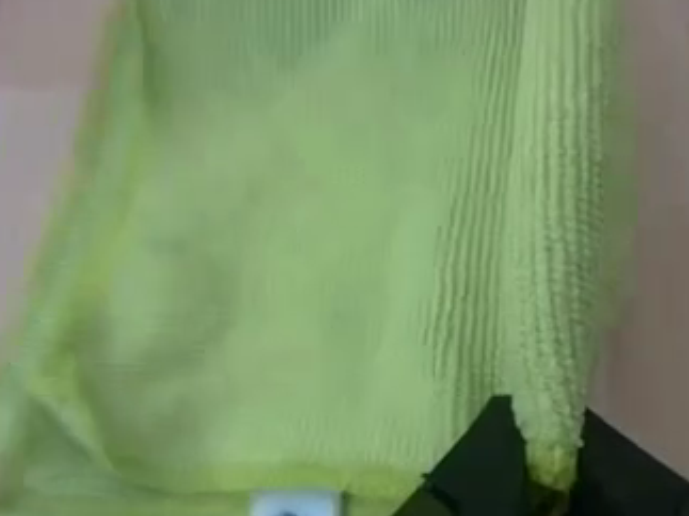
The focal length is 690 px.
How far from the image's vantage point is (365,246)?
155mm

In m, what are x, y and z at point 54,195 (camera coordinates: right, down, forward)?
(-0.071, -0.015, 0.190)

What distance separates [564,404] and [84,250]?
0.399 feet

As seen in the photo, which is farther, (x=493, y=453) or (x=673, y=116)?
(x=673, y=116)

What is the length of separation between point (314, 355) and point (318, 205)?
37 millimetres

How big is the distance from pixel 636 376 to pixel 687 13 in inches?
4.88

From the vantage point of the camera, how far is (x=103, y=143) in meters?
0.187

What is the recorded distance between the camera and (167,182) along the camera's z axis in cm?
17.8

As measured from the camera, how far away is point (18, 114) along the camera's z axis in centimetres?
20.5

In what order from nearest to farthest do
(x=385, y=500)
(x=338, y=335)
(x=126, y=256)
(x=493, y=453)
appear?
(x=493, y=453) → (x=385, y=500) → (x=338, y=335) → (x=126, y=256)

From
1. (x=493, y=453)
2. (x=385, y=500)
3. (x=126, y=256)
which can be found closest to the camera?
(x=493, y=453)

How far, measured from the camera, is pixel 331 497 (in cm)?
13.0

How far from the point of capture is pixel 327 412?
0.456ft

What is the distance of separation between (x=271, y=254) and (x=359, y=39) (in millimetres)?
59

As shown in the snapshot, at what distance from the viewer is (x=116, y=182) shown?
181mm

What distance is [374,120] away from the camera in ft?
0.554

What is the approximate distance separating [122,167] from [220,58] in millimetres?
36

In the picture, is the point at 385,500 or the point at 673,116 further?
the point at 673,116

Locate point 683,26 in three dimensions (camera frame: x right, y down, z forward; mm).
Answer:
(104, -72, 203)

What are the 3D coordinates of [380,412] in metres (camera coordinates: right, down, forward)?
(0.007, 0.030, 0.134)

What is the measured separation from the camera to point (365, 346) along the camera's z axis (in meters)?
0.143

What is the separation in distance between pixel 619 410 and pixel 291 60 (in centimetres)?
11.7

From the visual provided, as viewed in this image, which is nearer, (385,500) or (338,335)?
(385,500)
